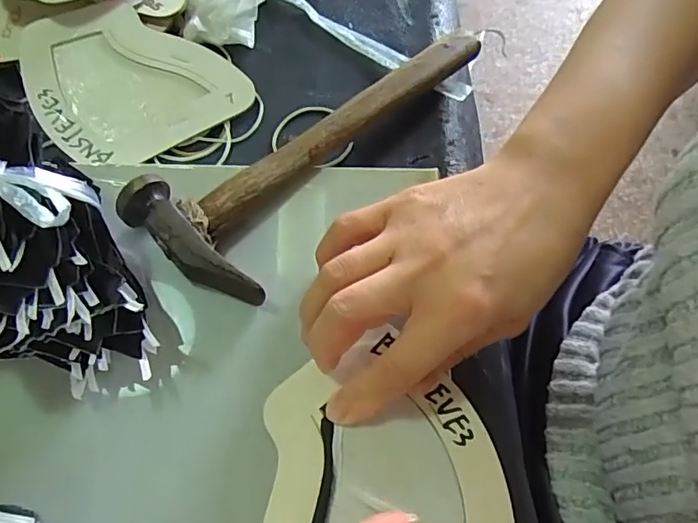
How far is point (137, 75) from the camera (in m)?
0.340
